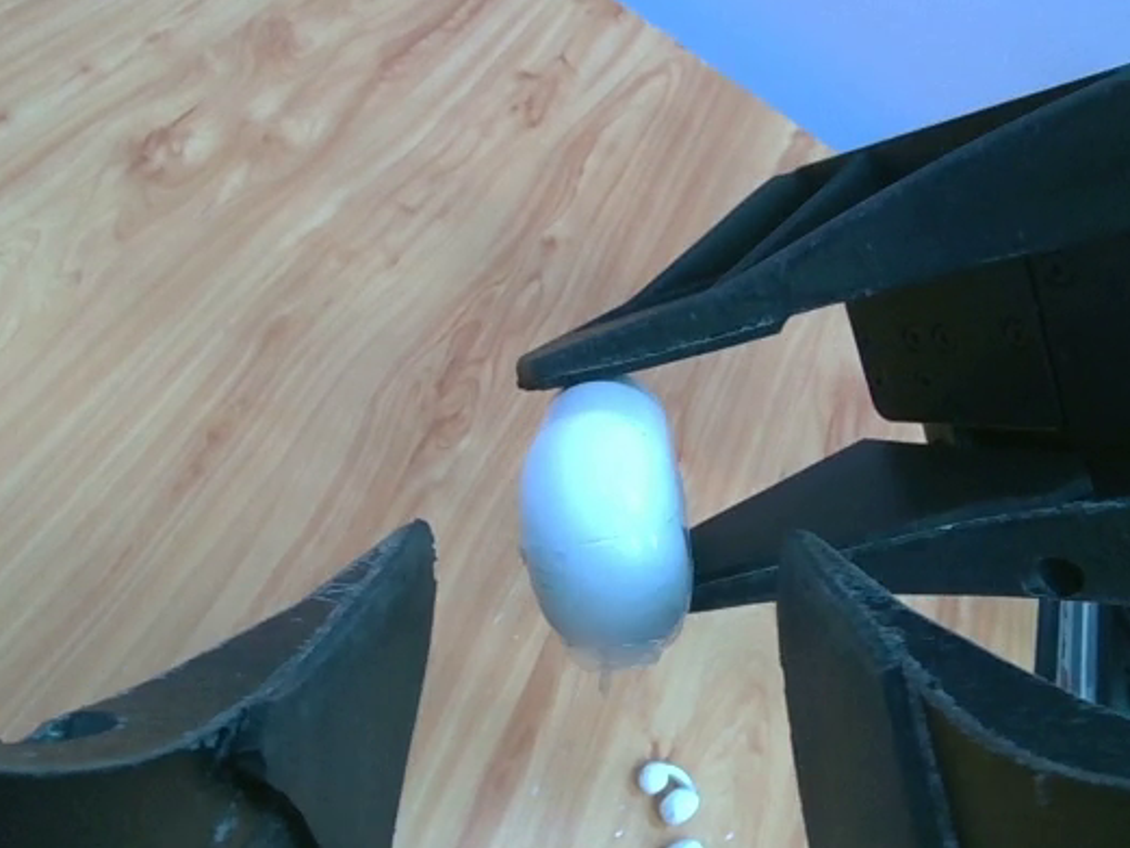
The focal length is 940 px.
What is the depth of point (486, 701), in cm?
39.6
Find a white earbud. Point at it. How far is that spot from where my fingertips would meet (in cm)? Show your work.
Where the fingertips would meet: at (604, 546), depth: about 14.9 cm
White earbud: at (662, 779), depth: about 40.4 cm
Ahead = object depth - fingertip depth = 40.4 - 14.9 = 25.5 cm
Right of the fingertips: about 2.3 cm
Down from the fingertips: about 13.1 cm
Straight-line distance = sqrt(ahead^2 + right^2 + down^2) = sqrt(25.5^2 + 2.3^2 + 13.1^2) = 28.8 cm
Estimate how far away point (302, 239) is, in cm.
47.1
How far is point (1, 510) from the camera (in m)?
0.35
